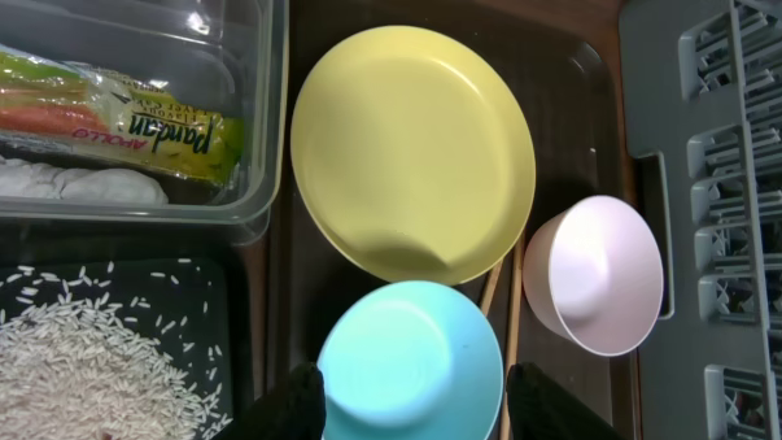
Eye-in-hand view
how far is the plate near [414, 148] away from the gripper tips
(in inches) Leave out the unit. 9.3
